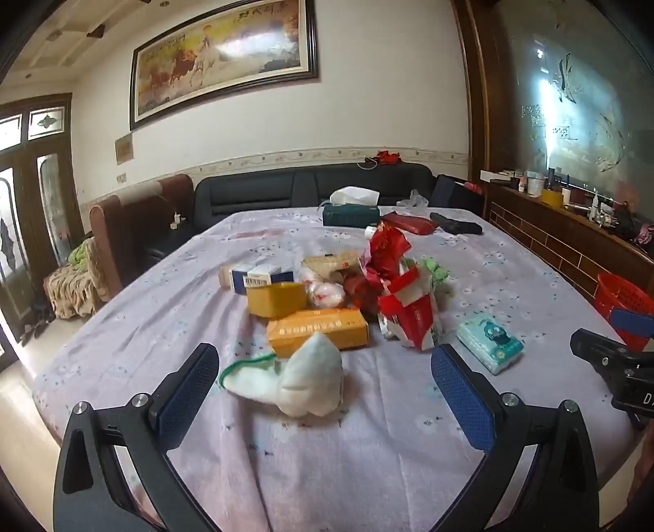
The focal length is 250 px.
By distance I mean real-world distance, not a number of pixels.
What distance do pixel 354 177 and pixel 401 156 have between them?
0.462m

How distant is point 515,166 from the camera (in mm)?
1097

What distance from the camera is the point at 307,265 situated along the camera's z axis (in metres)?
0.326

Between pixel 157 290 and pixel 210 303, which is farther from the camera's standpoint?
pixel 157 290

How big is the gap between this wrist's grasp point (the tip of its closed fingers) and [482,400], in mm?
86

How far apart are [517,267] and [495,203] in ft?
3.361

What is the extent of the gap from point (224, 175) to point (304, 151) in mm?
666

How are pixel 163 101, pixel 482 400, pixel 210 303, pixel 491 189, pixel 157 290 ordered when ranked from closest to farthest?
pixel 482 400
pixel 210 303
pixel 157 290
pixel 491 189
pixel 163 101

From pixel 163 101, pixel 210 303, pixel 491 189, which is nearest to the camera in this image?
pixel 210 303

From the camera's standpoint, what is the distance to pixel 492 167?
1.200 meters

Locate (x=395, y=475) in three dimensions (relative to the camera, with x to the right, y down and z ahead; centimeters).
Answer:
(4.9, 14.4, 13.0)

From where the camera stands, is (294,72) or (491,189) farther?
(294,72)

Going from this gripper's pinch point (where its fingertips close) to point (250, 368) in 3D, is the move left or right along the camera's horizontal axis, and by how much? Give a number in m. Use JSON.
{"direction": "left", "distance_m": 0.062}

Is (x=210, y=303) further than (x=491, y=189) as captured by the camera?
No

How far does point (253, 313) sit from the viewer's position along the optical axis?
0.295 m

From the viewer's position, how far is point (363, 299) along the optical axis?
281mm

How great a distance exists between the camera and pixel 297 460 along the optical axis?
148 millimetres

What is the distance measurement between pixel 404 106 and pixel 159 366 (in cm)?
206.1

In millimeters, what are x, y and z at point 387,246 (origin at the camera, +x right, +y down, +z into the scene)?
(74, -31, 295)

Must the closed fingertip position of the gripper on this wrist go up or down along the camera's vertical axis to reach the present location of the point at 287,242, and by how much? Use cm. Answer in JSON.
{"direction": "up", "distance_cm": 10.4}

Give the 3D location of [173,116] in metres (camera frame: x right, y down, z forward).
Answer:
(-1.384, -1.424, 1.648)

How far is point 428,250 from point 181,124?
230.9 cm

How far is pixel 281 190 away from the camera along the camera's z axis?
65.66 inches

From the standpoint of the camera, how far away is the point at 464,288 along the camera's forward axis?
358 mm

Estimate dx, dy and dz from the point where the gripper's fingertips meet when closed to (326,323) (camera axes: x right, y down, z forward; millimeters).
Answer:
(1, 20, 137)

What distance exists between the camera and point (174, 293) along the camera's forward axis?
0.377m

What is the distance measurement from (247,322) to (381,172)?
5.181 ft
